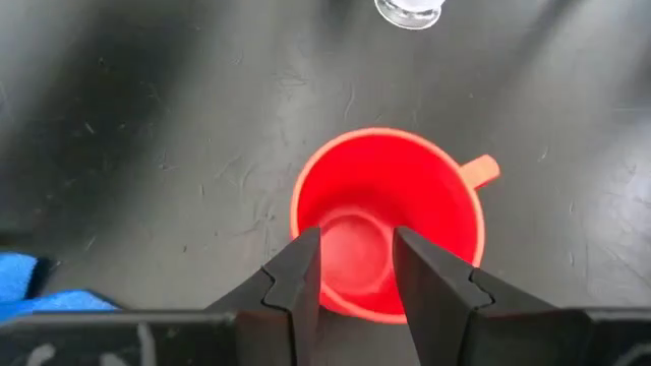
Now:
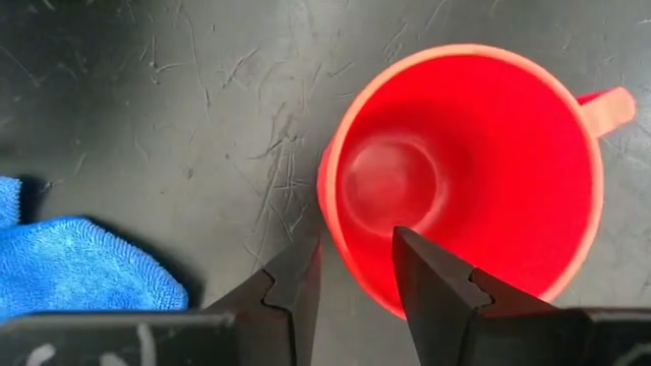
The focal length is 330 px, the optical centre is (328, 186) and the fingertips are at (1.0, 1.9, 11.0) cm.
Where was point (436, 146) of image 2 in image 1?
[381, 212]
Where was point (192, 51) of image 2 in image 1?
[194, 156]
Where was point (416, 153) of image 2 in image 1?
[367, 221]
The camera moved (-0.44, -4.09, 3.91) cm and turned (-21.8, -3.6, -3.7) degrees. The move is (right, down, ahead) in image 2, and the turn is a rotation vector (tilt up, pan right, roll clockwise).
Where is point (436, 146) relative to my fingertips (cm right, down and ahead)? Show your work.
Same point in image 1: (381, 212)
Lens distortion: small
Corrected for the turn = (381, 212) rotated by (21.8, 3.6, 3.7) degrees = (408, 87)
Parallax in y = 87 - 146 = -59 px
Pixels from centre = 87 - 186 = -99 px
Depth = (focal length * move down - pixels from centre * move ahead) / parallax = (330 * (-4.09) - (-99) * 3.91) / (-59) = (-1349.7 - (-387.09)) / (-59) = -962.61 / (-59) = 16.3 cm
Right of the camera = (x - centre x) * depth / focal length = (436 - 328) * 16.3 / 330 = 5.3 cm
Down from the camera = (y - centre y) * depth / focal length = (146 - 186) * 16.3 / 330 = -2.0 cm
From the fingertips = (right, down, depth) - fingertips = (5.3, -2.0, 16.3) - (1.0, 1.9, 11.0) = (4.3, -3.9, 5.3) cm
Would the fingertips close on that exact spot? no
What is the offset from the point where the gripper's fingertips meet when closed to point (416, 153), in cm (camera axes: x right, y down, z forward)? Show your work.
Same point in image 1: (367, 221)
Lens distortion: small
Corrected for the turn = (367, 221) rotated by (21.8, 3.6, 3.7) degrees = (392, 96)
Parallax in y = 96 - 153 = -57 px
Pixels from centre = 96 - 186 = -90 px
Depth = (focal length * move down - pixels from centre * move ahead) / parallax = (330 * (-4.09) - (-90) * 3.91) / (-57) = (-1349.7 - (-351.9)) / (-57) = -997.8 / (-57) = 17.5 cm
Right of the camera = (x - centre x) * depth / focal length = (416 - 328) * 17.5 / 330 = 4.7 cm
Down from the camera = (y - centre y) * depth / focal length = (153 - 186) * 17.5 / 330 = -1.8 cm
From the fingertips = (right, down, depth) - fingertips = (4.7, -1.8, 17.5) - (1.0, 1.9, 11.0) = (3.7, -3.7, 6.5) cm
Would the fingertips close on that exact spot? no
